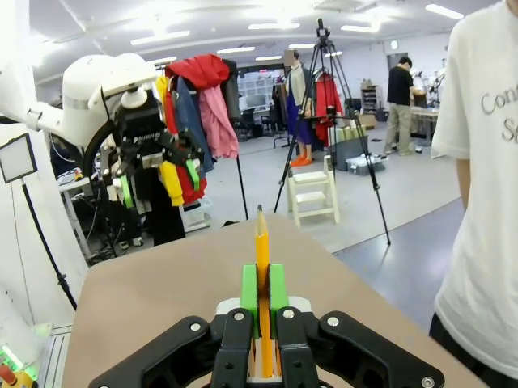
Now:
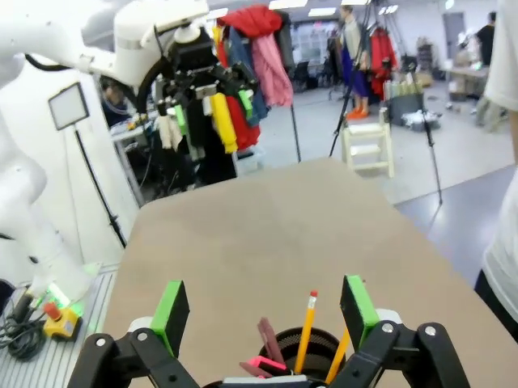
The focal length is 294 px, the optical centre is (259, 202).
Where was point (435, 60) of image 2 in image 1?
[379, 101]
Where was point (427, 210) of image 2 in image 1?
[375, 253]
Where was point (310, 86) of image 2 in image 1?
[255, 133]
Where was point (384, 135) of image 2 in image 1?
[329, 182]
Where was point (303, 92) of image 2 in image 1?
[248, 140]
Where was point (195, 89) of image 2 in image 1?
[141, 158]
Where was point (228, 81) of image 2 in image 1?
[175, 150]
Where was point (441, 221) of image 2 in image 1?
[390, 262]
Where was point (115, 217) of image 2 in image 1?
[63, 276]
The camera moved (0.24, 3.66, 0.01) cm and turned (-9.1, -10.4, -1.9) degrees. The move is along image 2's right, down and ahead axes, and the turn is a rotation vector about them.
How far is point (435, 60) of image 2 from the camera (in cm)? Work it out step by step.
Same point in image 1: (379, 101)
Lens distortion: too large to triangulate
Depth ≈ 488.6 cm
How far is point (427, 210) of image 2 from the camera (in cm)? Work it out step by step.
Same point in image 1: (375, 253)
Lens distortion: too large to triangulate
Depth ≈ 202.6 cm
